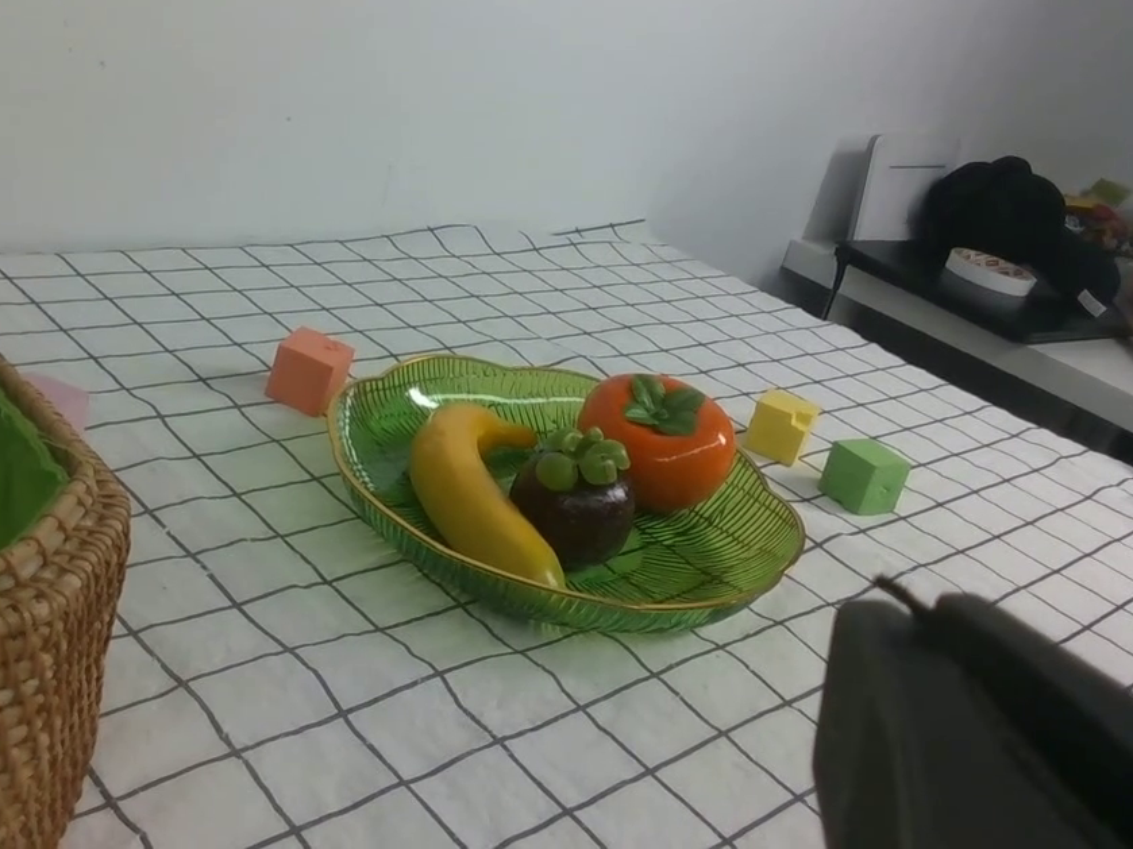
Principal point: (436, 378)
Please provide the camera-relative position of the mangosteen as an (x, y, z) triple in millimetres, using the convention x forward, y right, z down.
(584, 63, 55)
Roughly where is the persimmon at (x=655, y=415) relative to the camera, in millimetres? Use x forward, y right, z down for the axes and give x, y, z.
(658, 116, 20)
